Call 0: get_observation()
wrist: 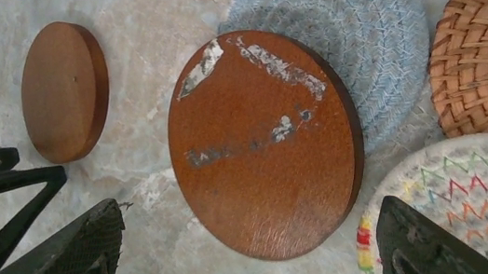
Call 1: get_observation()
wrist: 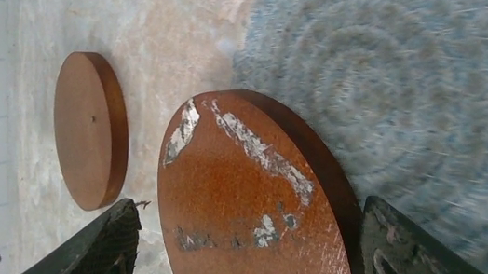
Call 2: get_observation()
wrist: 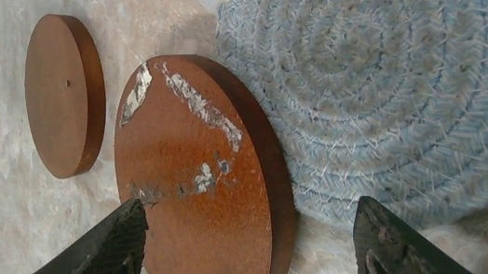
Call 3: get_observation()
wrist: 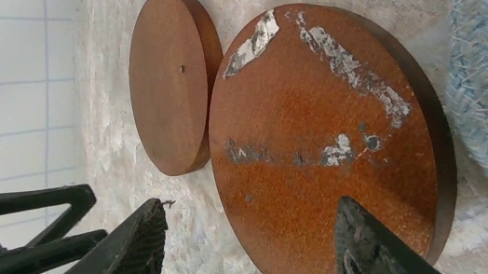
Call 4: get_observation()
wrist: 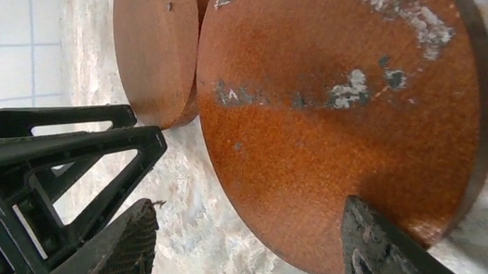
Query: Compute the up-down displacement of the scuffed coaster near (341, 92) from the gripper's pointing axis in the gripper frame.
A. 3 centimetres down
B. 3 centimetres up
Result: B.
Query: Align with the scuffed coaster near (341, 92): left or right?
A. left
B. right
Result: B.
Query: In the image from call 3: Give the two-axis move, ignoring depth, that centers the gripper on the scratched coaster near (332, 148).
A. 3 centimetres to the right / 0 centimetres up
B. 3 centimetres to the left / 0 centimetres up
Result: A.
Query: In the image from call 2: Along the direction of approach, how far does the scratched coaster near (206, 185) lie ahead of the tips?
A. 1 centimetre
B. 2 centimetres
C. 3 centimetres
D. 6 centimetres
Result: C.
